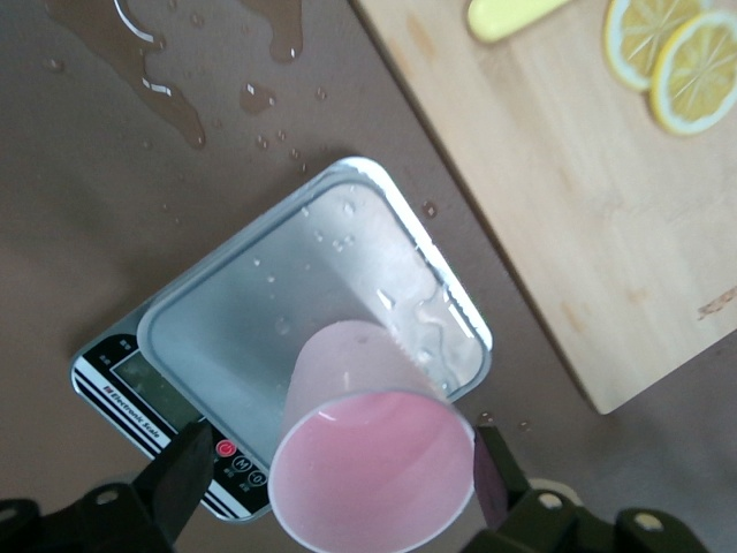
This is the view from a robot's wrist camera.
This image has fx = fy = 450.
what is distance between the pink cup seen at (x=374, y=467) and the spot at (x=301, y=474)
Roughly is fine. Tell me briefly.
Looks like 4 centimetres.
What depth does the camera see the spot at (x=612, y=39) at? Roughly is fine. Tell me briefly.
23 centimetres or so.
Work out how far the scale tray seen at (x=265, y=324) is from the camera's viewpoint. Roughly is fine. Tell me briefly.
Maybe 23 centimetres.
